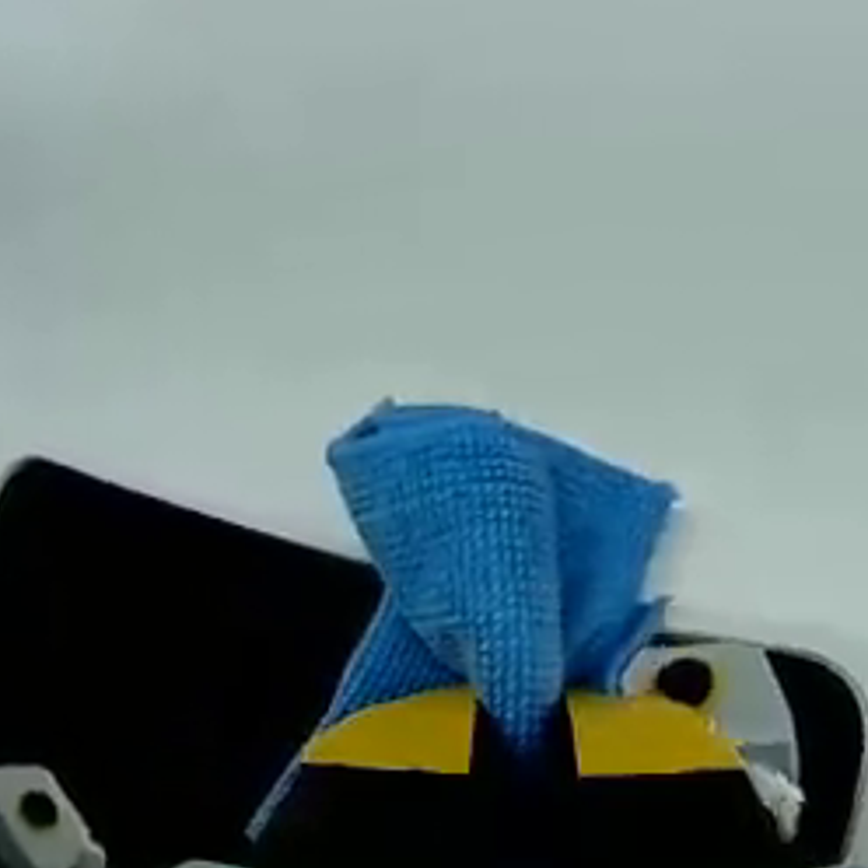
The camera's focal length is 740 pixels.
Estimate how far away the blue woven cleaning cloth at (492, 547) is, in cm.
11.1
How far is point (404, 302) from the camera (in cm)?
18.1
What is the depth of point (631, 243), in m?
0.173
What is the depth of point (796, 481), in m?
0.139
